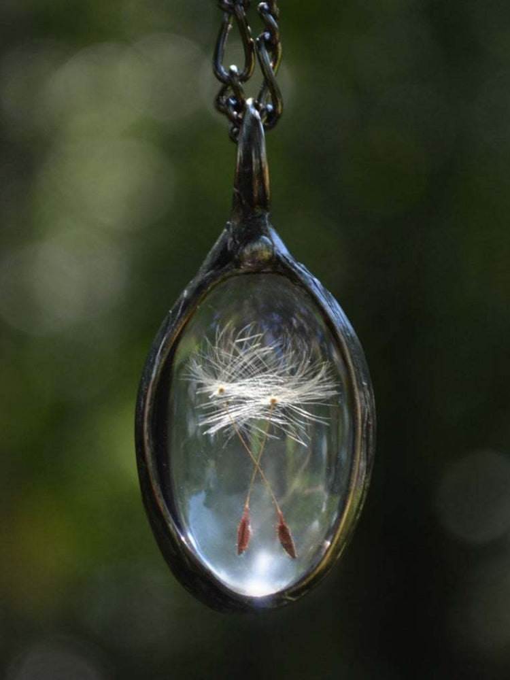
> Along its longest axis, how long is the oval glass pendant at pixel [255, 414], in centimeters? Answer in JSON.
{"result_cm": 4}
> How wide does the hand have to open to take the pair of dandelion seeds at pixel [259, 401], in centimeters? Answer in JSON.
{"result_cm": 1}
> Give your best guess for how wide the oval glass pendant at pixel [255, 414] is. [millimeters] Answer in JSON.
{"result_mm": 18}
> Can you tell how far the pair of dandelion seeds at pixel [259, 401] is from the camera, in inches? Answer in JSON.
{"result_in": 5}
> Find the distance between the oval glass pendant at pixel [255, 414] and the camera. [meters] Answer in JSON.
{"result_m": 0.12}
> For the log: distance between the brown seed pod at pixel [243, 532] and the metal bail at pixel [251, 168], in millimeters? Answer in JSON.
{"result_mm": 28}
